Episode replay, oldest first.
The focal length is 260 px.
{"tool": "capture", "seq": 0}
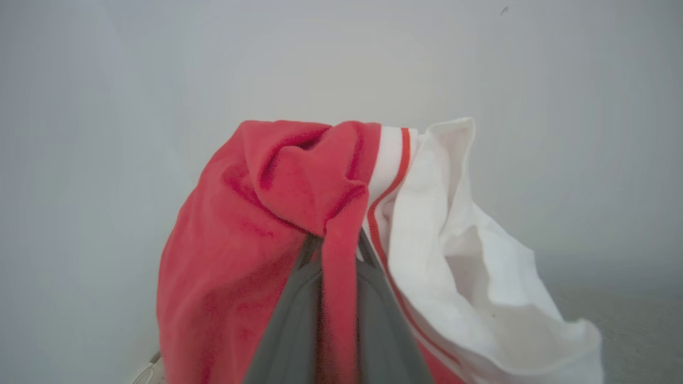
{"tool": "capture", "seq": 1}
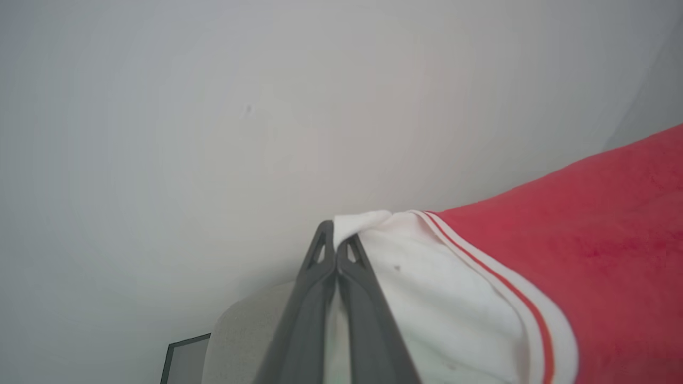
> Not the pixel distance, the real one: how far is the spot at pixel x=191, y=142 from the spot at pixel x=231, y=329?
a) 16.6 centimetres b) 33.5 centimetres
b)
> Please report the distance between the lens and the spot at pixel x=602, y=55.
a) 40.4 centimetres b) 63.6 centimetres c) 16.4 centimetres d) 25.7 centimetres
a)
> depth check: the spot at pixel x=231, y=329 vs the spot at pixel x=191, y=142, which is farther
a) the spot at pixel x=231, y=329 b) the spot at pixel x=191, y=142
a)
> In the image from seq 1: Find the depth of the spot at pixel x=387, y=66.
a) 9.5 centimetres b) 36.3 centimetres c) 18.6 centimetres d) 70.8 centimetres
b)
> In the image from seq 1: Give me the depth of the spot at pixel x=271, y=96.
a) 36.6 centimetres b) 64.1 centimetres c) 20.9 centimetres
a)
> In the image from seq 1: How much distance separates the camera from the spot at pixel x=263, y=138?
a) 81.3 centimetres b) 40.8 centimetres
b)
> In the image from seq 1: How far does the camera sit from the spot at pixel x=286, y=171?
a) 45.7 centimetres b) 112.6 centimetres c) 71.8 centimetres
a)
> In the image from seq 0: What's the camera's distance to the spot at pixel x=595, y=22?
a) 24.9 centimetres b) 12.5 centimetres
a)
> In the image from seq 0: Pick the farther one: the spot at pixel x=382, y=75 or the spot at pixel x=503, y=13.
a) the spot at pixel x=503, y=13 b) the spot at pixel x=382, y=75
b)
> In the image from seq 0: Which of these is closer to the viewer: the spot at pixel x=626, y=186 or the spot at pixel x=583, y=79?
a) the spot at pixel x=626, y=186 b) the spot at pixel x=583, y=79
b)
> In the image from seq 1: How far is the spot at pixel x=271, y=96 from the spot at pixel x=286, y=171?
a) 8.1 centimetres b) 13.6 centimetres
b)
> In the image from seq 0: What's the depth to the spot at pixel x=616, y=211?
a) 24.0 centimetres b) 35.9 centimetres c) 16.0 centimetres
b)
